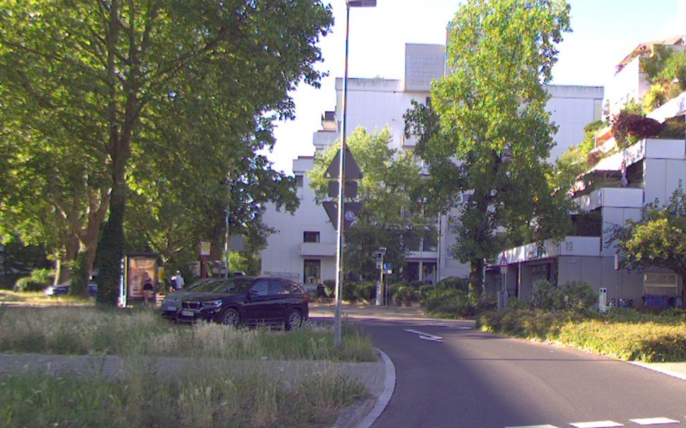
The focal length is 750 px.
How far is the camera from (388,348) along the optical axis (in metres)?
16.3

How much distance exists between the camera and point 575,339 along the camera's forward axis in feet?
57.5

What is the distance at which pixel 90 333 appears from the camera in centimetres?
1454

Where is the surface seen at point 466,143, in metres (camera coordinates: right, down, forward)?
(6.11, -3.31, 36.47)

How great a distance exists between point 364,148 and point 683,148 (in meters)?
31.1

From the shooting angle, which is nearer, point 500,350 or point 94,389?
point 94,389

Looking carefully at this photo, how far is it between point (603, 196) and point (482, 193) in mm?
7478

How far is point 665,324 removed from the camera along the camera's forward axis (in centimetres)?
1791

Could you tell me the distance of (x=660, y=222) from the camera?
109 ft

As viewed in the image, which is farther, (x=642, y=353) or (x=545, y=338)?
(x=545, y=338)

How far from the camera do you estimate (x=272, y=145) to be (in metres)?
61.0

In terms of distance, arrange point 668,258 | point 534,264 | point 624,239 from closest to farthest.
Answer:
1. point 624,239
2. point 668,258
3. point 534,264

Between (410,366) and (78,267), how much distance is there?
122 ft

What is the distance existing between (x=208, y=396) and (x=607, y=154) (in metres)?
45.8

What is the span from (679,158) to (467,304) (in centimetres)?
1469

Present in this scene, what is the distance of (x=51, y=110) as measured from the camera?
24367 millimetres

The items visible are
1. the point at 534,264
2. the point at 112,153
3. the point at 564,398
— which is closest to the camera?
the point at 564,398

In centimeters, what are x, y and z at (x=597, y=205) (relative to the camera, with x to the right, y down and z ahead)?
(1587, -58, 4531)

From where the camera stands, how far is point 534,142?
3697 cm

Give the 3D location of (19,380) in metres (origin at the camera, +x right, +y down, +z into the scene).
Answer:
(-3.47, 1.74, 8.25)

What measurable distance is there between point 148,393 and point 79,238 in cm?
4056

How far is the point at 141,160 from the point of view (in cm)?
3030

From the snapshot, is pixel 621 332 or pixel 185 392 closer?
pixel 185 392
